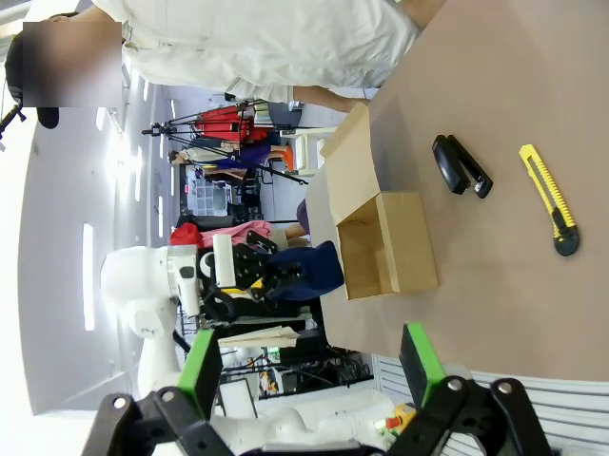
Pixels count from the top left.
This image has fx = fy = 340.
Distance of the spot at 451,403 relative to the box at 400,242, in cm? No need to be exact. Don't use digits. Fifty-one centimetres
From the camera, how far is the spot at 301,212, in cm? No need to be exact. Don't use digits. One hundred seventy-six centimetres
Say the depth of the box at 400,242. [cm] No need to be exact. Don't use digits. Fifty-seven centimetres
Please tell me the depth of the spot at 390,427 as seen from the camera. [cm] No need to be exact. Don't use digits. Eighty-four centimetres
